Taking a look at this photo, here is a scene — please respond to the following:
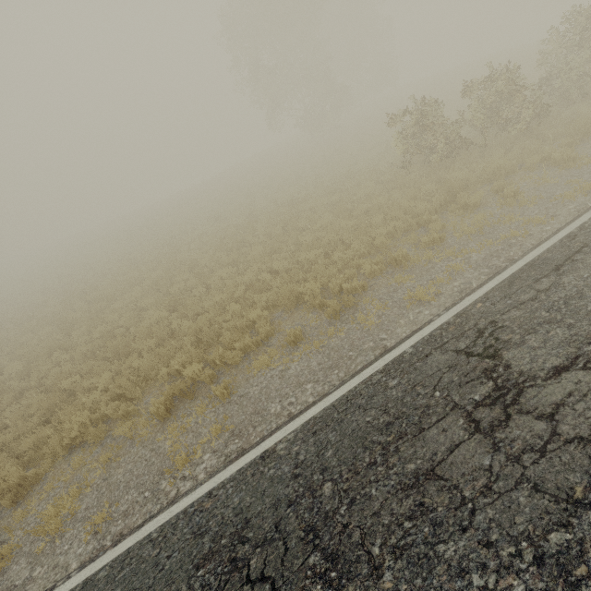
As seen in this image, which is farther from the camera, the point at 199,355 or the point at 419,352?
the point at 199,355

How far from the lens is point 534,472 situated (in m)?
3.22

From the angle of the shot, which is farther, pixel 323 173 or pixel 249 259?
pixel 323 173

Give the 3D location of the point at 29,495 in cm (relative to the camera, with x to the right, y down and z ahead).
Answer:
(-558, 419, 619)

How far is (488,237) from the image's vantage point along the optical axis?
7395 millimetres

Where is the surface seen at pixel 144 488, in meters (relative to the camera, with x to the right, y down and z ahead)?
(-2.69, 3.43, 5.27)

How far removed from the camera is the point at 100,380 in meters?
8.10

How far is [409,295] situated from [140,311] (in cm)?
1111

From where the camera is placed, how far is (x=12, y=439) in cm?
761

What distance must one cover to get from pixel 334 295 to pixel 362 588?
5710mm

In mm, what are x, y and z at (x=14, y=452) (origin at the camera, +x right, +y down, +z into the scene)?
(-7237, 4029, 7605)

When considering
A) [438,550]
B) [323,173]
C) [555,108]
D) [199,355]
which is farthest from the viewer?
[323,173]

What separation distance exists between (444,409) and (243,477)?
10.4 ft

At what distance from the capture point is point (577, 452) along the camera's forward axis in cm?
322

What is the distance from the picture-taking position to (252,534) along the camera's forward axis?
3.82m

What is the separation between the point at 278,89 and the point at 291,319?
96.6 feet

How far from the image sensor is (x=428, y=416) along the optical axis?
4176 mm

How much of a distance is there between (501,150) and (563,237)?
21.9ft

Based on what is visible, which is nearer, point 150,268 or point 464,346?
point 464,346

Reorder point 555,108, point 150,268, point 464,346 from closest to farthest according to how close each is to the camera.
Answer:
point 464,346, point 555,108, point 150,268

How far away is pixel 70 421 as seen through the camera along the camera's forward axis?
6.73 m

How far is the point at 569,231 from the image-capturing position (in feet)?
20.5
